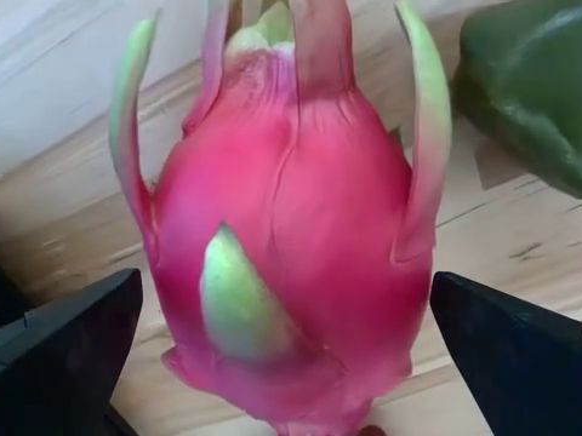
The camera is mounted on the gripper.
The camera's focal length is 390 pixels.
(1) I want to know how far the pink dragon fruit located at (287, 230) is from the camera. [millimeters] Roughly is fine.
Solution: 92 mm
(2) Depth to the point at (472, 231), please. [millimeters] Roughly is fine.
Solution: 182 mm
(3) So how far is the pink dragon fruit located at (287, 230) from the point at (287, 407) (millimeters)? Roughly is fine.
Solution: 49 mm
(4) dist the point at (569, 315) to the point at (460, 391) (millimeters)? Roughly is fine.
Solution: 69 mm
